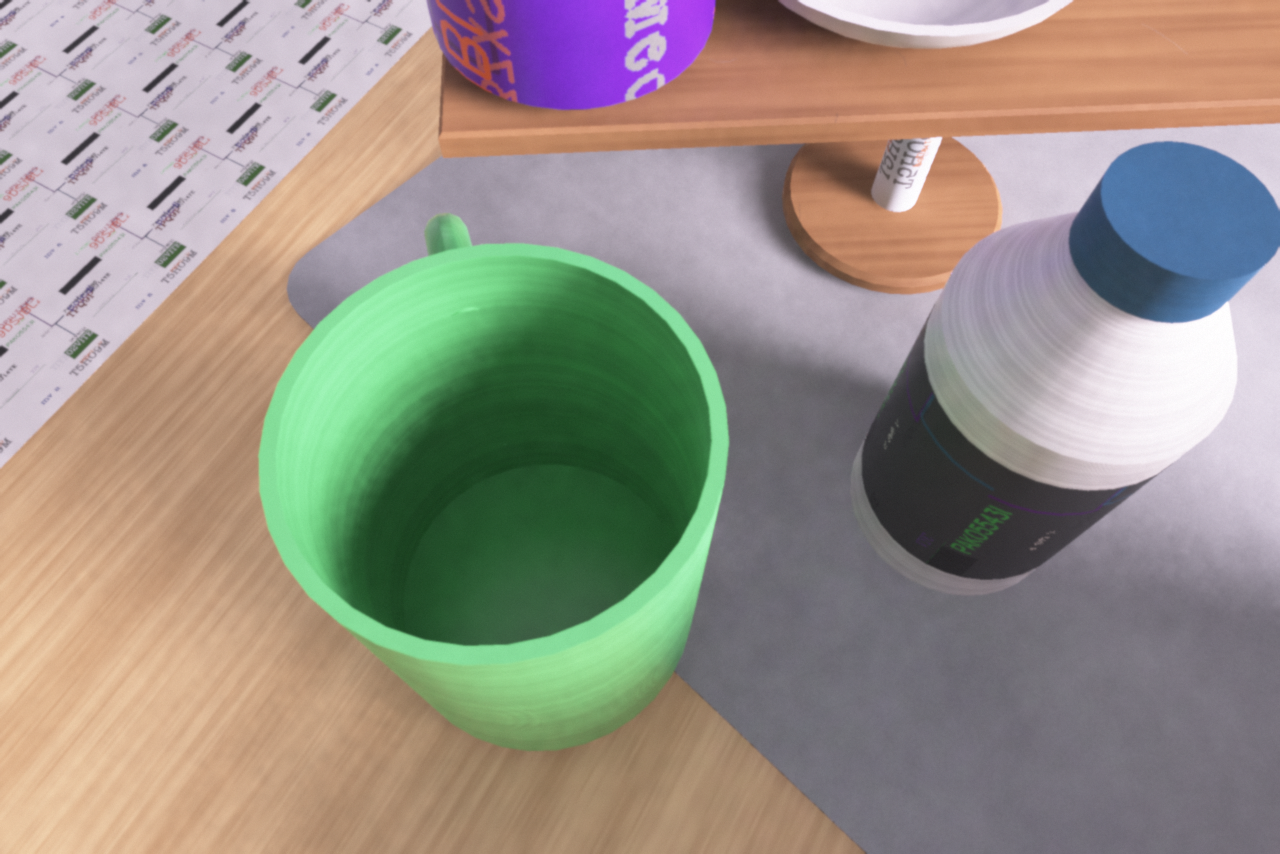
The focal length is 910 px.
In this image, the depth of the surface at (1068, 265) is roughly 168mm.
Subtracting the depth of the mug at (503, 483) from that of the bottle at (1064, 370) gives -95mm.
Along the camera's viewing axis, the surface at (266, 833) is 229mm out.
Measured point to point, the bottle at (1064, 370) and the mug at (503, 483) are 155mm apart.
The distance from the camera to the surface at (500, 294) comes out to 191mm.
